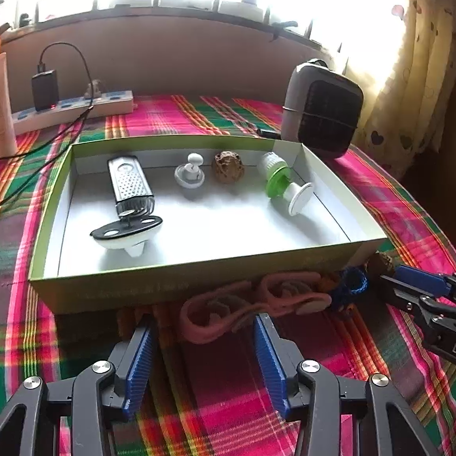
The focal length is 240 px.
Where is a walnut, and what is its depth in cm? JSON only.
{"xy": [228, 164], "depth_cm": 20.1}
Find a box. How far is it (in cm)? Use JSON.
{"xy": [221, 233], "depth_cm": 17.7}
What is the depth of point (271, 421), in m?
0.101
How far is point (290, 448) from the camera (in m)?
0.091
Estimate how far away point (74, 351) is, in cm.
11.0
